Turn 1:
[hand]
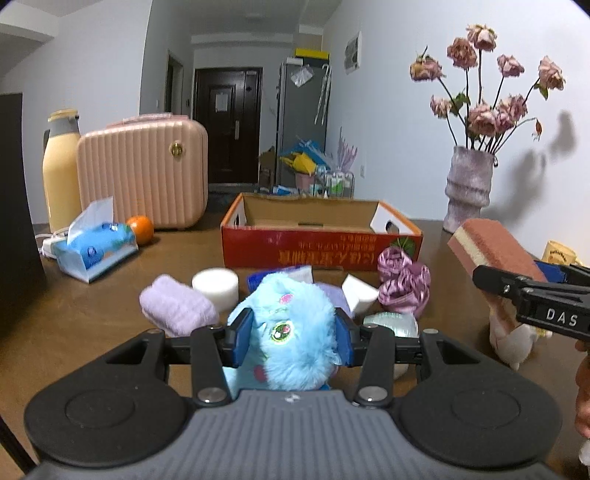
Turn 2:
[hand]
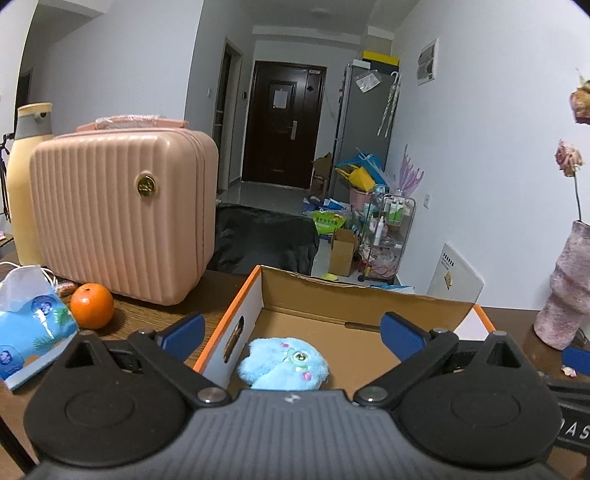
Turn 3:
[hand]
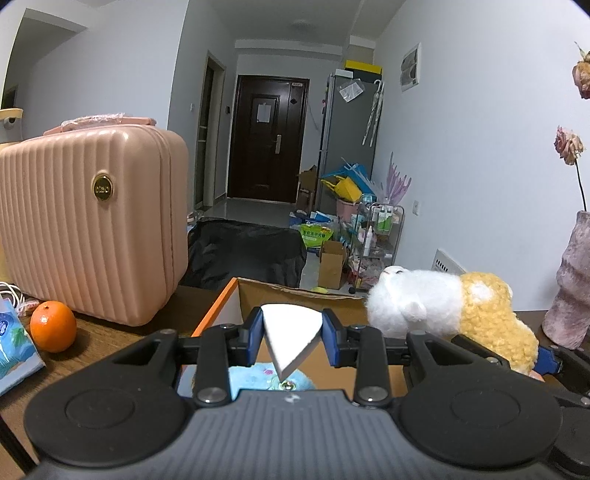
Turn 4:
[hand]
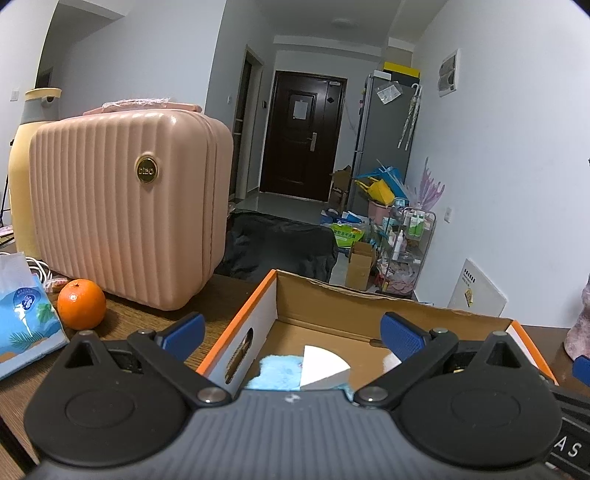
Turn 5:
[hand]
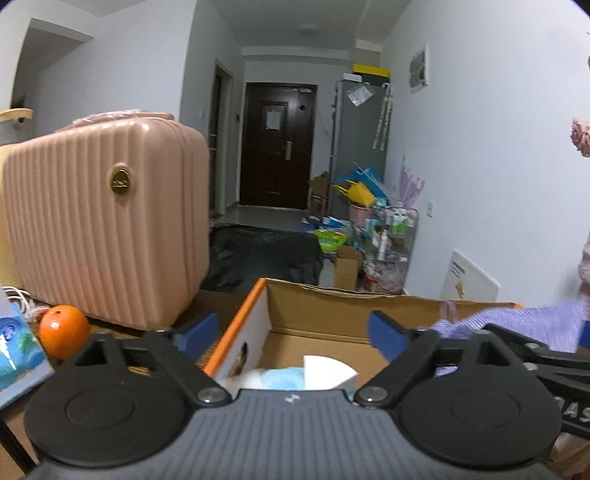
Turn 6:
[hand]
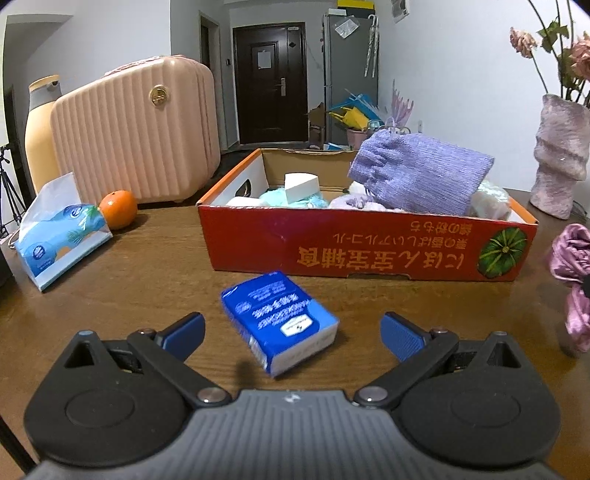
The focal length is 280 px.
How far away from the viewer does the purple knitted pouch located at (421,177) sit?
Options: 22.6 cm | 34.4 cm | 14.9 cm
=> 22.6 cm
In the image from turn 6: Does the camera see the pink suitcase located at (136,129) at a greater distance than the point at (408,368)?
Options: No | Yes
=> Yes
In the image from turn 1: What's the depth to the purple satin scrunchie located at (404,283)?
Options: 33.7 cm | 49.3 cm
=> 33.7 cm
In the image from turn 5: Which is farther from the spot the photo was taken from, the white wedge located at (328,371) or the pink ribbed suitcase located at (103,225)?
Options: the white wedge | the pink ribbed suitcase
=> the pink ribbed suitcase
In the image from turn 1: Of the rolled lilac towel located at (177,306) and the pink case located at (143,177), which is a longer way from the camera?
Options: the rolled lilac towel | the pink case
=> the pink case
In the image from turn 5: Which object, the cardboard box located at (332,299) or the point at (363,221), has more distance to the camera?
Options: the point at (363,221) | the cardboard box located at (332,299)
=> the point at (363,221)
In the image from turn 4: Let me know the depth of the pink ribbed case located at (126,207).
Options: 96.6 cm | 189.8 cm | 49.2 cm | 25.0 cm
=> 25.0 cm
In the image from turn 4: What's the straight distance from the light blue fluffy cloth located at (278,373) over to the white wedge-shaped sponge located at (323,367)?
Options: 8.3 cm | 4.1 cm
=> 4.1 cm
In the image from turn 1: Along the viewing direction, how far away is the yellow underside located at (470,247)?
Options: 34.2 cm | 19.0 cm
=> 19.0 cm
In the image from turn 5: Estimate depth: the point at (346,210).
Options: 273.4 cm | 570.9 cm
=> 273.4 cm
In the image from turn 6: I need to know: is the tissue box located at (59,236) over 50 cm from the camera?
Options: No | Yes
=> No
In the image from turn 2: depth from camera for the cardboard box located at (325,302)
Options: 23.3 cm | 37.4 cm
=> 37.4 cm
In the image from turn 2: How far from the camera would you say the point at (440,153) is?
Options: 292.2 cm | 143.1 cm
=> 143.1 cm
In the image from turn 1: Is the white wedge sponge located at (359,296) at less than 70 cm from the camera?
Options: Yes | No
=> Yes
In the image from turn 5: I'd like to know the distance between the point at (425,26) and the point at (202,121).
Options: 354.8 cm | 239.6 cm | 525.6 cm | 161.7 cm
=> 239.6 cm
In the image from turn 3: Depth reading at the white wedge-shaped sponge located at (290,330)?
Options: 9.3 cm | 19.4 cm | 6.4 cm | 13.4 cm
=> 13.4 cm
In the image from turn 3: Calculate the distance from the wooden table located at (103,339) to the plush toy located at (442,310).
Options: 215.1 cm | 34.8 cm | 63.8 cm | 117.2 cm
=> 34.8 cm
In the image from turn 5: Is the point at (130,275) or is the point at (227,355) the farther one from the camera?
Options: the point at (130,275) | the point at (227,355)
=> the point at (130,275)
